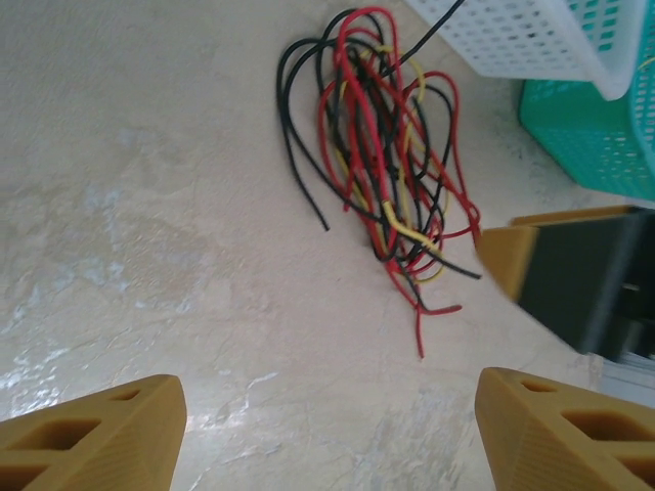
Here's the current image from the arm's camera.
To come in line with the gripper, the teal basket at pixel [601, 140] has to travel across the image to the left.
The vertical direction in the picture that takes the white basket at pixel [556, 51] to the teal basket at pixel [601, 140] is down.
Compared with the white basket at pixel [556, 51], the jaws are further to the left in the image.
